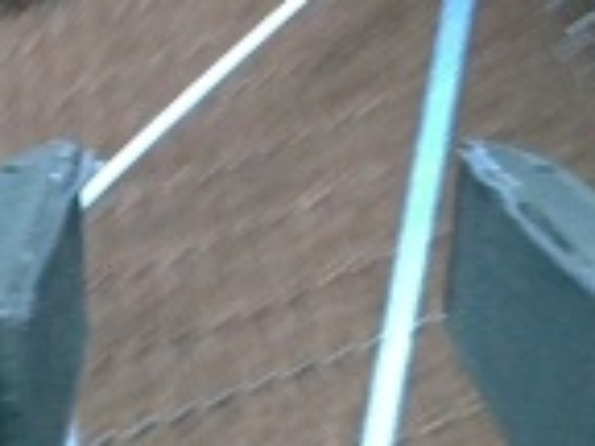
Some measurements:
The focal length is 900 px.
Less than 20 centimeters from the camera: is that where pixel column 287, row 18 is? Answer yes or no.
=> no
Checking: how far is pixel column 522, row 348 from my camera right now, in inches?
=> around 3.6 inches
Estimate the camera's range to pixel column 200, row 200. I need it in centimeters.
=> around 29.8 centimeters
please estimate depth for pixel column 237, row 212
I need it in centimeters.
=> around 29.5 centimeters
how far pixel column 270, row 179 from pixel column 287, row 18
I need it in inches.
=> around 2.7 inches
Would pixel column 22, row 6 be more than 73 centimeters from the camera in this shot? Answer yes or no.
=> no
